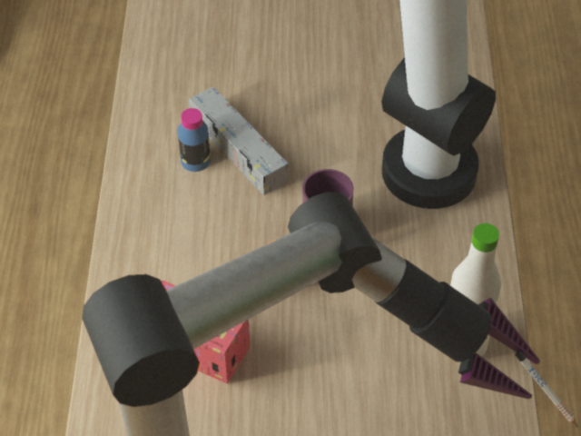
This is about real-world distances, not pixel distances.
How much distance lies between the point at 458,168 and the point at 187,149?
387 millimetres

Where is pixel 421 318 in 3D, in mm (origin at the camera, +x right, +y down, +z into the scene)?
(130, 99, 1204)

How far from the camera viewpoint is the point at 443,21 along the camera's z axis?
144.8 centimetres

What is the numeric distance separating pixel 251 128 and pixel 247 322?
354 mm

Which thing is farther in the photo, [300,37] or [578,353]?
[578,353]

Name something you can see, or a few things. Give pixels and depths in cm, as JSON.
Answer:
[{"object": "box", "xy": [241, 142], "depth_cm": 175.3}, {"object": "bottle", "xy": [193, 141], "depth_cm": 172.1}]

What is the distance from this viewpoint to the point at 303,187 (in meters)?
1.638

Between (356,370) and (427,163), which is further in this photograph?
(427,163)

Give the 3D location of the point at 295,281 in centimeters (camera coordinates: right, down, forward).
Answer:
(0.4, 5.6, 107.4)

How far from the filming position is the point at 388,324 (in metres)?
1.605

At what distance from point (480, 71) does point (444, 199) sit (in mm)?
291

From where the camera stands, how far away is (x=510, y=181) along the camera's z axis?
9.604 feet

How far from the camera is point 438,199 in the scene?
1.706 m

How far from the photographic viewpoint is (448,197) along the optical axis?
5.604 ft

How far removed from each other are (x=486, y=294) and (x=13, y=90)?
1.960 metres

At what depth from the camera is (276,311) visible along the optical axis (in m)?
1.619

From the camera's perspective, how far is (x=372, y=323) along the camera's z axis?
63.21 inches

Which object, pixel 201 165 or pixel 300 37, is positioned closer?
pixel 201 165
